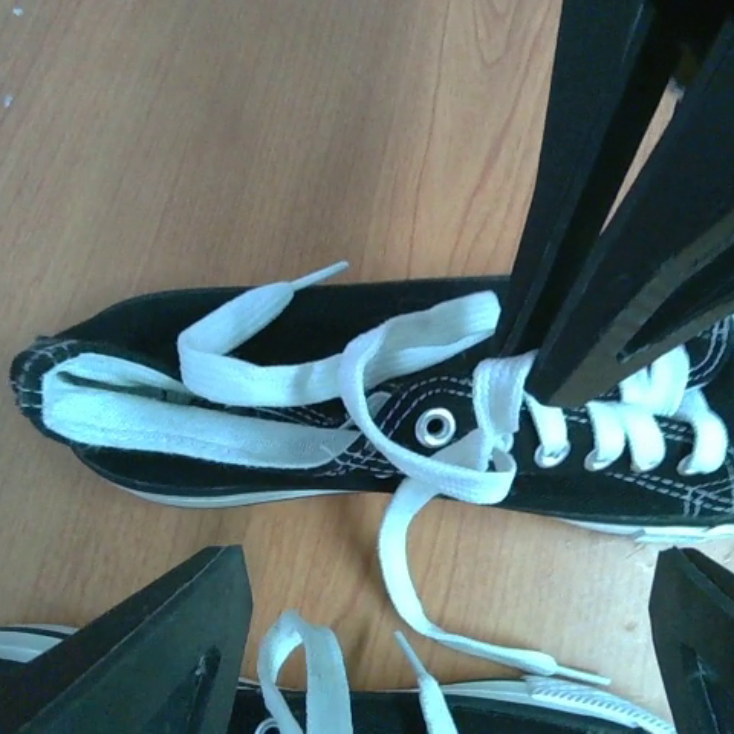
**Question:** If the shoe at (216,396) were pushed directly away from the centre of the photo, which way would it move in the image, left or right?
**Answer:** left

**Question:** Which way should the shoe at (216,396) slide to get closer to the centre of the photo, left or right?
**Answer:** right

